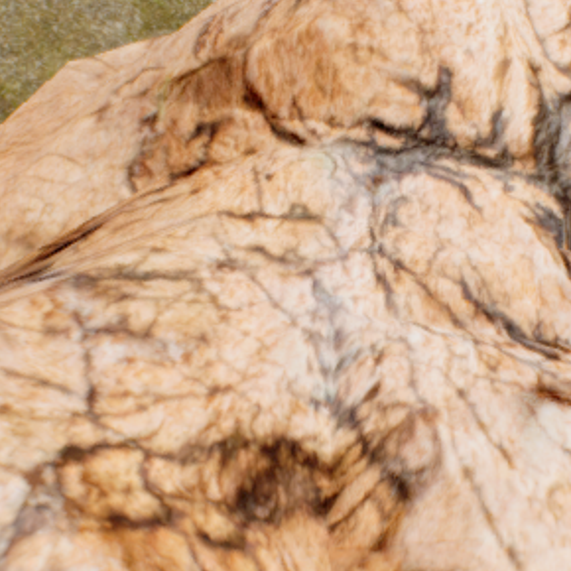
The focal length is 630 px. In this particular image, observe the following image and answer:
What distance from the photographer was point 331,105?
19.8ft

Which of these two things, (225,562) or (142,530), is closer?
(142,530)

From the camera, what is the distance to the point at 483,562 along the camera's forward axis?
12.2 feet

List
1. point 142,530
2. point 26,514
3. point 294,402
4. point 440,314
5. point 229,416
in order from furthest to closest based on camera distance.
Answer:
point 440,314 > point 294,402 > point 229,416 > point 142,530 > point 26,514

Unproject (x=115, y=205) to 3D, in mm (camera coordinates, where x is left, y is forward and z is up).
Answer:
(1694, 6600, 866)

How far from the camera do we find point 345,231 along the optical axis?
554 centimetres

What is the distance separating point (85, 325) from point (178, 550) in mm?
1579

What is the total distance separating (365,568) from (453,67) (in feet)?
14.1

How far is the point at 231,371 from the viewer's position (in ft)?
13.9

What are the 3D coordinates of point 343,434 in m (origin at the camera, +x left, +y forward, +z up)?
(-0.42, 4.45, -0.93)

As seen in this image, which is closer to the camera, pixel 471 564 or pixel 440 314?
pixel 471 564

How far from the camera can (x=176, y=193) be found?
242 inches

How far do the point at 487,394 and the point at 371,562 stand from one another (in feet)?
4.24

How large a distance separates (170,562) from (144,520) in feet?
0.75

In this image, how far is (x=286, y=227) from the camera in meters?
5.49

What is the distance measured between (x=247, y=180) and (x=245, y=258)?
1.16 metres

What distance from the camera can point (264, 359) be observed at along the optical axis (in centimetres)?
434

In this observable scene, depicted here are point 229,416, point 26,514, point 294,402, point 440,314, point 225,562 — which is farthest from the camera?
point 440,314

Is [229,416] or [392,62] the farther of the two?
[392,62]

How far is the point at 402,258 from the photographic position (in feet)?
17.5

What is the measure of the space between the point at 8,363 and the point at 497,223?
4.13 m

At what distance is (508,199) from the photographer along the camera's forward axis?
5.83m

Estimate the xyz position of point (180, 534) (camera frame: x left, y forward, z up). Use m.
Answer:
(0.44, 3.17, -1.05)
